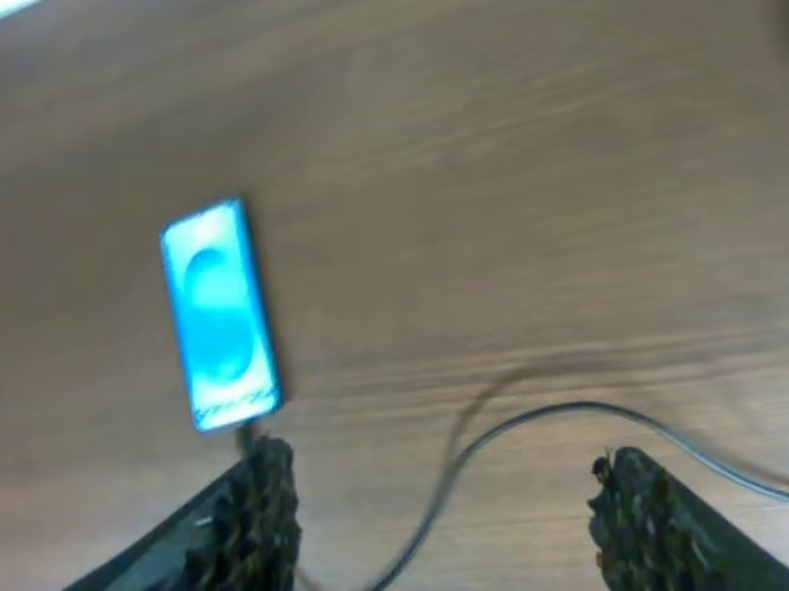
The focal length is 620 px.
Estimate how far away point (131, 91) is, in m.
0.51
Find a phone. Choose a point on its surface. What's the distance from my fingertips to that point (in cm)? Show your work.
Where the fingertips would meet: pixel (454, 473), depth ≈ 9.5 cm
Phone: pixel (231, 379), depth ≈ 43.4 cm
Ahead = object depth − fingertip depth = 43.4 − 9.5 = 33.9 cm
Right of the fingertips ≈ -15.9 cm
Down from the fingertips ≈ 5.9 cm
Distance = √(ahead² + right² + down²) = √(33.9² + (-15.9)² + 5.9²) = 37.9 cm
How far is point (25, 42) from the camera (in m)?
0.56
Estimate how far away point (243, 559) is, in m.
0.07
